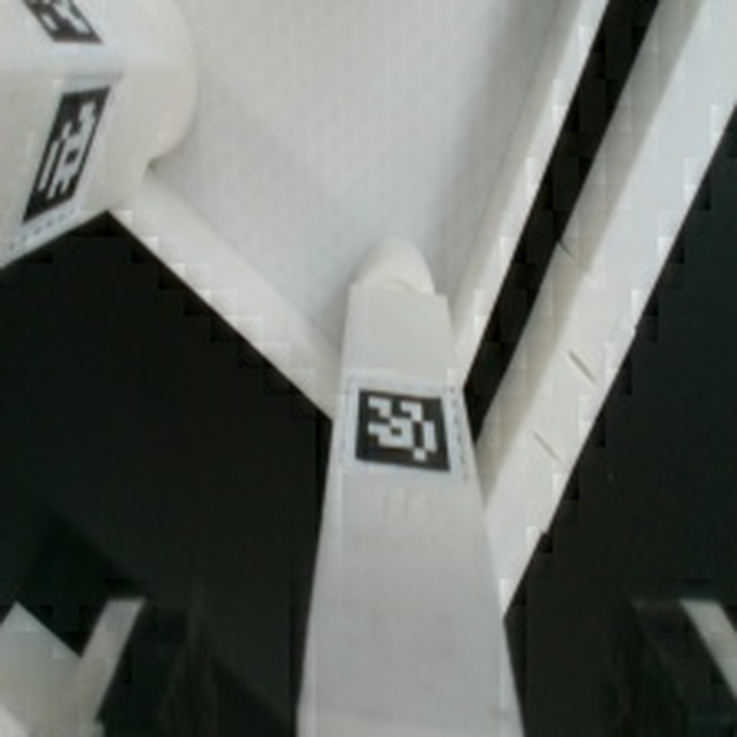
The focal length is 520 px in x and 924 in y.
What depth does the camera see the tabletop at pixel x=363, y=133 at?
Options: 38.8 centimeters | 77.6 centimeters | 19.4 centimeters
19.4 centimeters

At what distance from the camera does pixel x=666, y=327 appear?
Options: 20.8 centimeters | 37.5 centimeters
20.8 centimeters

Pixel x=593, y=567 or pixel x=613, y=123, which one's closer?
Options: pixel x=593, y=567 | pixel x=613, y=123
pixel x=613, y=123

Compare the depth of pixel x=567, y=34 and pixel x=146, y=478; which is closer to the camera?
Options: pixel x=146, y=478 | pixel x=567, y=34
pixel x=567, y=34

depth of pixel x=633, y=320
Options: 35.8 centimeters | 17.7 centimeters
17.7 centimeters

